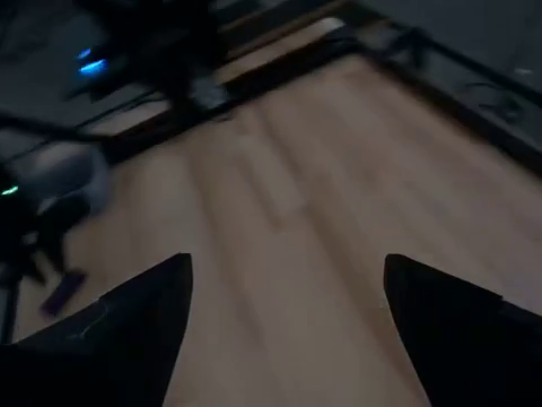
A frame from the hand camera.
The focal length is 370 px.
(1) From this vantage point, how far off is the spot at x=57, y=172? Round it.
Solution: 0.66 m from the camera.
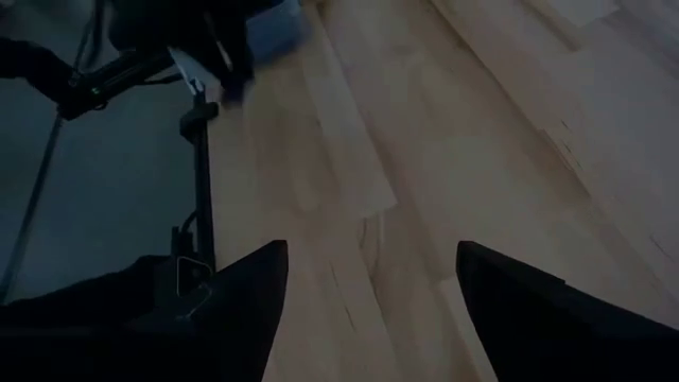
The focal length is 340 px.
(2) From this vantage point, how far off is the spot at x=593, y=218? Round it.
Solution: 0.26 m from the camera.
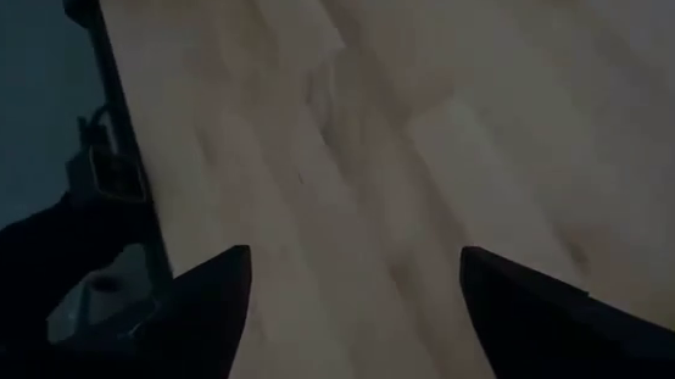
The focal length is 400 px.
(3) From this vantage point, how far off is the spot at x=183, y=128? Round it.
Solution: 0.33 m from the camera.
